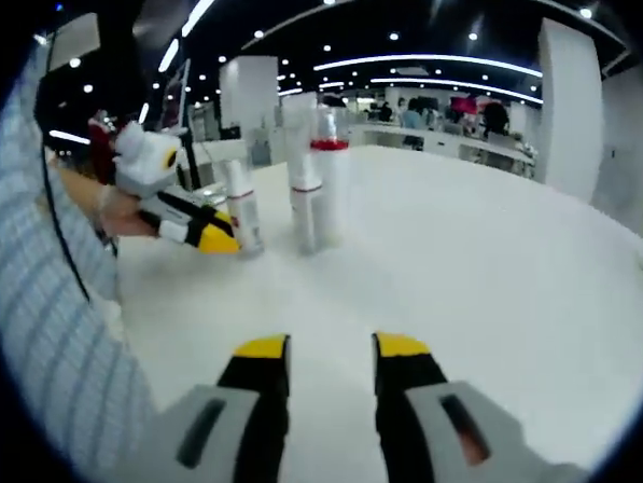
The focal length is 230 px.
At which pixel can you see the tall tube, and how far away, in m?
[304, 194], 0.246 m

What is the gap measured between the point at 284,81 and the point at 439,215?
5808mm

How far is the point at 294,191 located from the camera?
0.828ft

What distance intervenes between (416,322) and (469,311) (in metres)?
0.061

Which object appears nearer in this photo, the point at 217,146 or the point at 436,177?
the point at 436,177

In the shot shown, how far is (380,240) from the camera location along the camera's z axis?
30.7cm

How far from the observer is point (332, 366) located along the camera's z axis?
0.154m

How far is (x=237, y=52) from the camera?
10.218ft

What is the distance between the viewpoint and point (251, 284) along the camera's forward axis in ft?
0.799

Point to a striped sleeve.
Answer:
(51, 302)

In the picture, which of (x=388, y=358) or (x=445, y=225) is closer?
(x=388, y=358)

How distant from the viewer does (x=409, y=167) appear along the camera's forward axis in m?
0.712

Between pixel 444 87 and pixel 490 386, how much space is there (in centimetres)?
597.3

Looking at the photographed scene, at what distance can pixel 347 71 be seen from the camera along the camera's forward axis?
14.811 feet

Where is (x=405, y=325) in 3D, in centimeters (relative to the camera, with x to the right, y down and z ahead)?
(7.4, 7.5, 18.1)

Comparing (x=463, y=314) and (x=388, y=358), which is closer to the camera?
(x=388, y=358)

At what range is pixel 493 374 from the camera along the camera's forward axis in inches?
4.59

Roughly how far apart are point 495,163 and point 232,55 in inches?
199.51

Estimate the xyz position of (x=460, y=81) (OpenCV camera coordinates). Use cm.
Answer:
(320.8, -375.0, 352.3)
